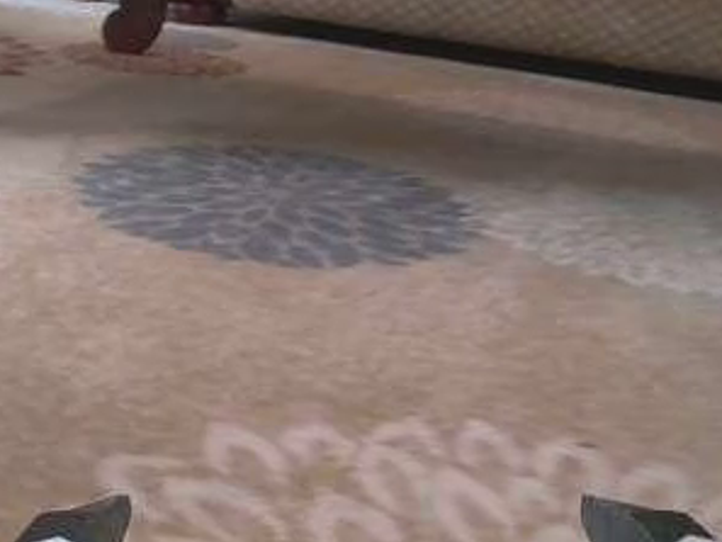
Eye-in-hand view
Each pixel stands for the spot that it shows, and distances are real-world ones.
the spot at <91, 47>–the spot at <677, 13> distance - 1.048 meters
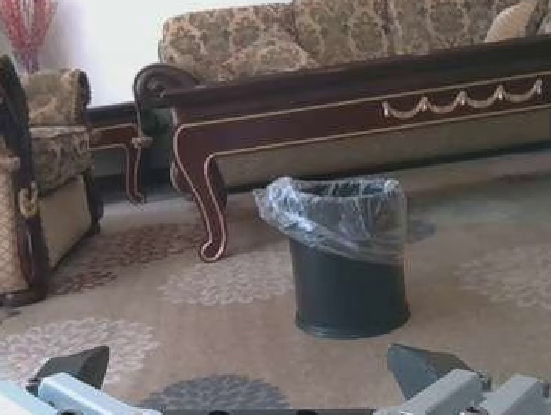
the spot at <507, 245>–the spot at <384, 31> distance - 2.189 meters
